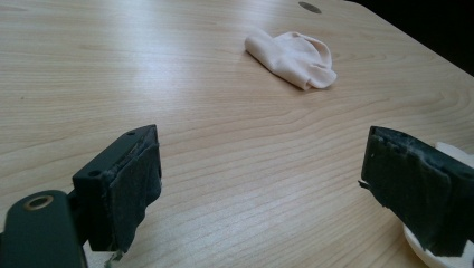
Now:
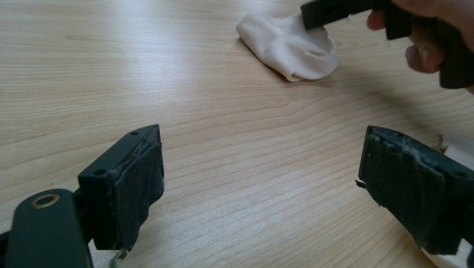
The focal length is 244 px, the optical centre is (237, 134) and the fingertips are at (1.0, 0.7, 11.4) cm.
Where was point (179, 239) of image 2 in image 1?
[188, 237]
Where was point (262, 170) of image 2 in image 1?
[264, 174]
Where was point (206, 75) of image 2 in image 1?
[213, 84]
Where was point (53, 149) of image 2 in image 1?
[72, 151]
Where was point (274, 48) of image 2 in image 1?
[285, 61]
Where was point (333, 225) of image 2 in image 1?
[332, 226]
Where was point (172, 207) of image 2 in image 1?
[183, 207]
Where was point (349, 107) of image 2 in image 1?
[347, 116]
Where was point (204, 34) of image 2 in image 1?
[210, 45]
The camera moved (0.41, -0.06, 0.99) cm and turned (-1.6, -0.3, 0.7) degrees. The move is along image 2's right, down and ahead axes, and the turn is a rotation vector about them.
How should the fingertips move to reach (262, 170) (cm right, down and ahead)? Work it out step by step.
Match in image 1: (264, 174)
Lens distortion: small
Without the rotation = (264, 174) rotated by (1.6, 0.3, -0.7) degrees = (266, 167)
Disparity in x = 266 − 262 = 4 px, too small to triangulate
Depth ≈ 14.6 cm
Right of the camera = (x − centre x) × depth ÷ focal length = (262 − 237) × 14.6 ÷ 244 = 1.5 cm
Down from the camera = (y − centre y) × depth ÷ focal length = (170 − 134) × 14.6 ÷ 244 = 2.2 cm
Offset = (right, down, depth) − fingertips = (1.5, 2.2, 14.6) − (1.0, 0.7, 11.4) = (0.5, 1.5, 3.2) cm
Would the fingertips close on that exact spot? no
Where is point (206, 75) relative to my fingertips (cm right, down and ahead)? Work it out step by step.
Match in image 1: (213, 84)
Lens distortion: small
Without the rotation = (213, 84) rotated by (1.6, 0.3, -0.7) degrees = (213, 77)
Disparity in x = 213 − 206 = 7 px, too small to triangulate
Depth ≈ 19.2 cm
Right of the camera = (x − centre x) × depth ÷ focal length = (206 − 237) × 19.2 ÷ 244 = -2.4 cm
Down from the camera = (y − centre y) × depth ÷ focal length = (75 − 134) × 19.2 ÷ 244 = -4.6 cm
Offset = (right, down, depth) − fingertips = (-2.4, -4.6, 19.2) − (1.0, 0.7, 11.4) = (-3.4, -5.3, 7.8) cm
Would the fingertips close on that exact spot? no
